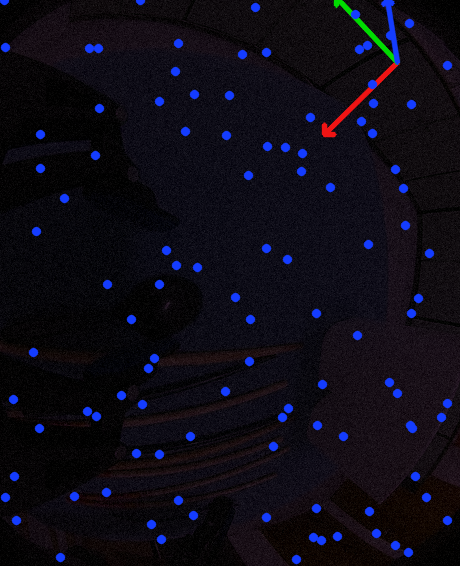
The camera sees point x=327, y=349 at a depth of 15.9 centimetres.
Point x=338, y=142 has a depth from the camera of 17.8 centimetres.
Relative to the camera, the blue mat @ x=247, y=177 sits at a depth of 14.2 centimetres.
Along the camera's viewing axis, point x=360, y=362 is 12.4 centimetres out.
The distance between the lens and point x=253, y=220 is 14.6 centimetres.
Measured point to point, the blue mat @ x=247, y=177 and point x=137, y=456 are 23.4 centimetres apart.
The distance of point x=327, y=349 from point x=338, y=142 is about 21.3 centimetres.
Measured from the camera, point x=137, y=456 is 12.3 centimetres away.
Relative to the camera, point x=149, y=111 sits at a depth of 11.2 centimetres.
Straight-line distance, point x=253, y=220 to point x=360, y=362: 12.6 centimetres.
